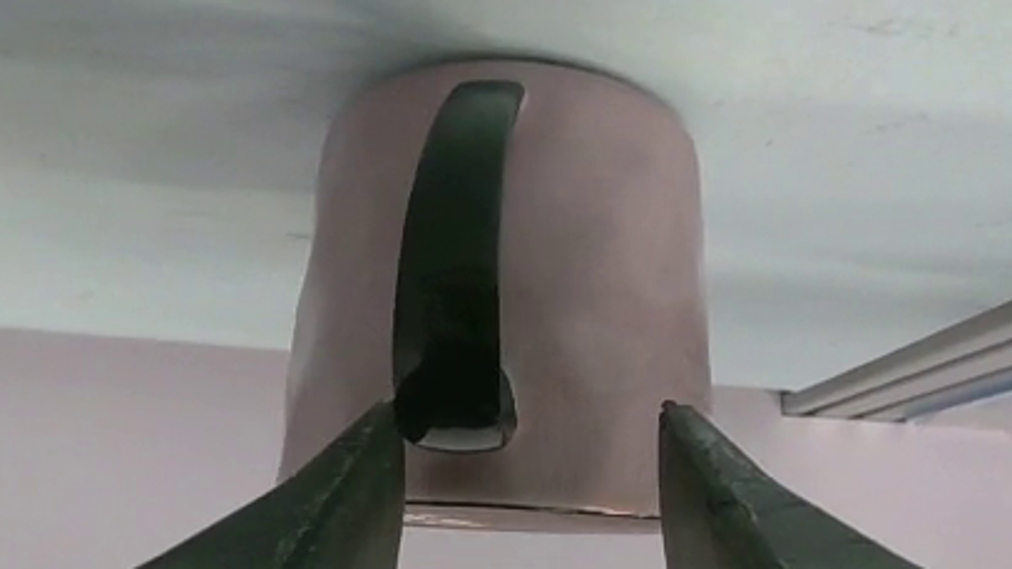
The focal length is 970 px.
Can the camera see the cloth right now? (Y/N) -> N
How much is the width of the mug near 585,274? -> 7.7 centimetres
